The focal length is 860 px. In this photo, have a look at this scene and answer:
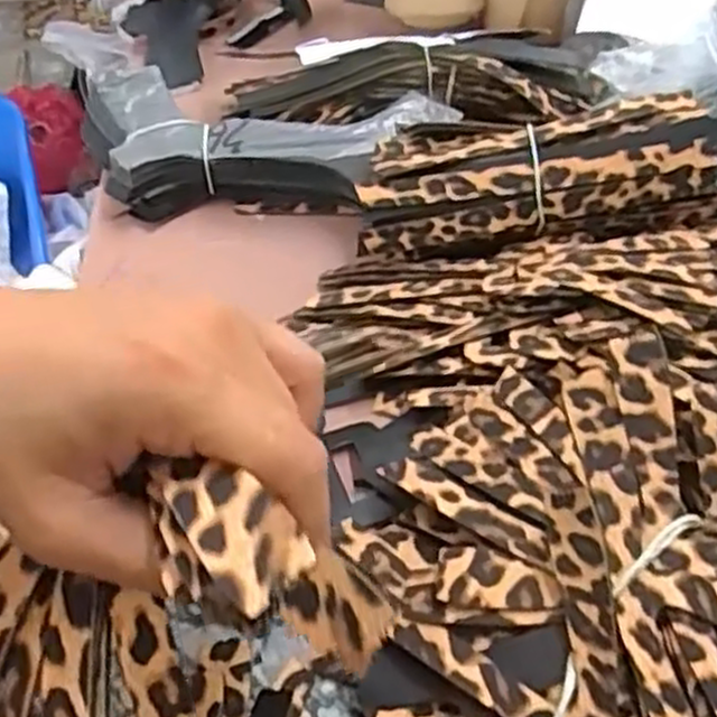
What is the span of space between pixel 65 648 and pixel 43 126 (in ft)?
4.737

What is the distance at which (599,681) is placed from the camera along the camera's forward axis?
0.287 m

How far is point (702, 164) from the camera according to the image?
1.347 feet

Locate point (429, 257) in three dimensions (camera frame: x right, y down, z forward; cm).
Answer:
(3.7, -5.2, 43.9)

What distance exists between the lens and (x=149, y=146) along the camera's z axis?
476 millimetres

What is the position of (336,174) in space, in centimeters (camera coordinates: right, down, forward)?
(-1.2, -10.0, 46.1)

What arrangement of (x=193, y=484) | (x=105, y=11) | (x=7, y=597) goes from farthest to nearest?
(x=105, y=11) → (x=7, y=597) → (x=193, y=484)

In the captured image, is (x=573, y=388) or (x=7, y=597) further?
(x=573, y=388)

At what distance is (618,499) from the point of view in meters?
0.314

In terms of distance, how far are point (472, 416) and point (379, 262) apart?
12.1cm

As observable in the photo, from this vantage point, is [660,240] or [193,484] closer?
[193,484]

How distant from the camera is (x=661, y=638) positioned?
0.290 meters

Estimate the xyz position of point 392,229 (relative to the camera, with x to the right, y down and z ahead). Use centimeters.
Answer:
(1.7, -6.4, 41.9)

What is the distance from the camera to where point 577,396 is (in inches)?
13.24

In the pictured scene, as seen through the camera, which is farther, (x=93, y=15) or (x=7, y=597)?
(x=93, y=15)

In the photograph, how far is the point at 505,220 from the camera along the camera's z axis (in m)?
0.421

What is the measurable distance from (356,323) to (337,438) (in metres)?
0.062

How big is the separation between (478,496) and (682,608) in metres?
0.082

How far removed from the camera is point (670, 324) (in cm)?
37.2

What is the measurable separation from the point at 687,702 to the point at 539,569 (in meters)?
0.061

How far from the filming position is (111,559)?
21.1 cm

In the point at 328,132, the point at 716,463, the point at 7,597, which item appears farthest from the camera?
the point at 328,132

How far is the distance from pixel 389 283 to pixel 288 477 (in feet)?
0.793
